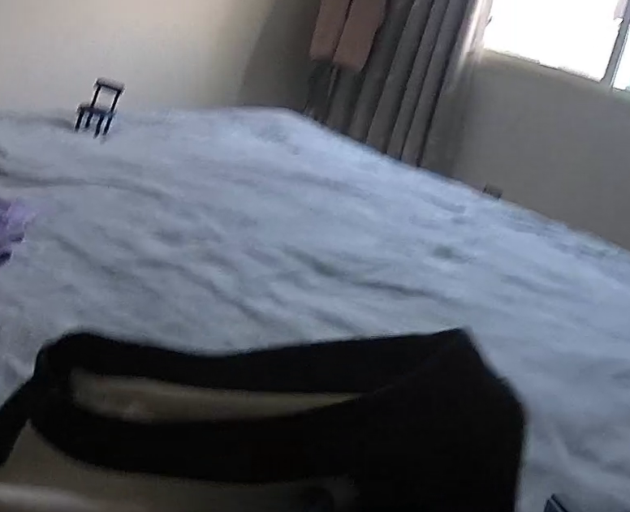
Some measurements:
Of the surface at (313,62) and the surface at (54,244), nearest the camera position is the surface at (54,244).
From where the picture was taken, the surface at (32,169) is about 0.84 m away.
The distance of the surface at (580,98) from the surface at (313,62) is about 1.26 m.
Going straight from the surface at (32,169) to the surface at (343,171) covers 0.73 m.
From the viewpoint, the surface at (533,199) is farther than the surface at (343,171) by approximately 1.09 m.
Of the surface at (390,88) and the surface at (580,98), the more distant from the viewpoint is the surface at (390,88).
